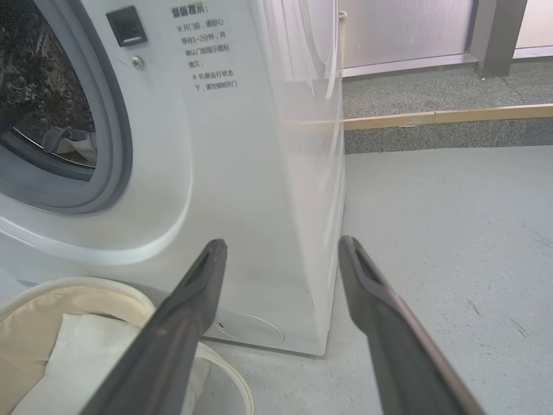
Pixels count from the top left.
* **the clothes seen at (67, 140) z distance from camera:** 411 mm
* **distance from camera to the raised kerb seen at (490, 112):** 760 mm
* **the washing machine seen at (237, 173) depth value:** 223 mm
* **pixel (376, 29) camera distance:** 994 mm
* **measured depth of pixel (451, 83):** 915 mm
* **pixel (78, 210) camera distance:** 353 mm
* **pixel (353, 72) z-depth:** 1053 mm
